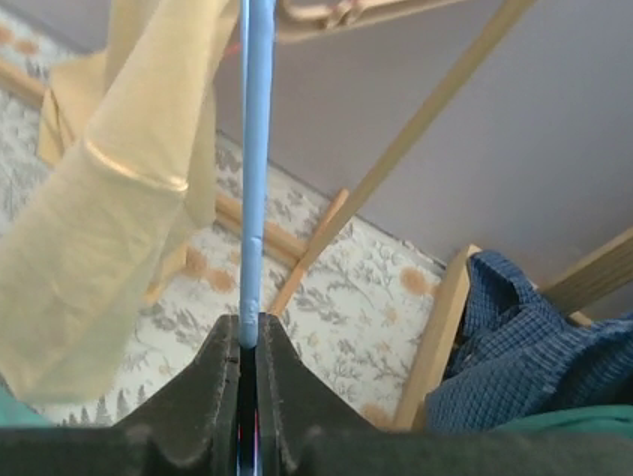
Of the point at column 386, row 269 and the point at column 264, row 346, the one nearer the lens is the point at column 264, row 346.
The range from the camera to the point at column 422, row 35 is 0.610 m.
The z-distance from the camera to the point at column 309, row 125 is 0.730 m.
The camera is separated from the point at column 383, row 296 by 0.732 m.
The distance between the camera and the point at column 453, row 221 comes out to 0.763 m.
Taking depth into account, the point at column 264, row 346 and the point at column 422, row 35 are 0.555 m apart.
The range from the camera to the point at column 483, row 101 is 0.640 m.
